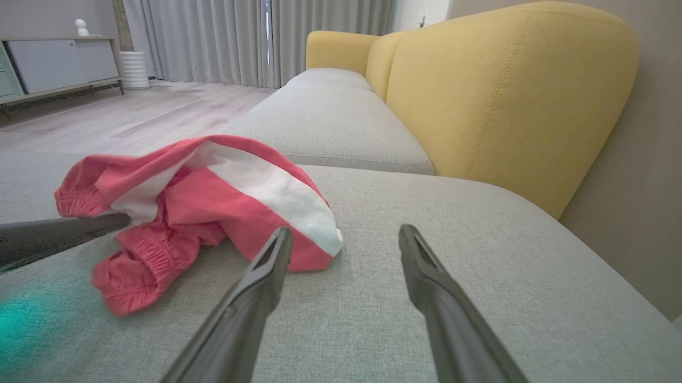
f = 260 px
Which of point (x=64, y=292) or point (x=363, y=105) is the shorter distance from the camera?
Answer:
Point (x=64, y=292).
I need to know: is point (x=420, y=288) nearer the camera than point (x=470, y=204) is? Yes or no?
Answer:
Yes.
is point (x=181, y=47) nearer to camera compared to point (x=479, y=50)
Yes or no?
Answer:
No.
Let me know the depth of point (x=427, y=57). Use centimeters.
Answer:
Approximately 85.8 cm.
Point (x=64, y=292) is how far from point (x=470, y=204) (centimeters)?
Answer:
Approximately 43.9 cm.
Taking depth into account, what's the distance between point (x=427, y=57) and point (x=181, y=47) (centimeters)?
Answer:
Approximately 353.5 cm.
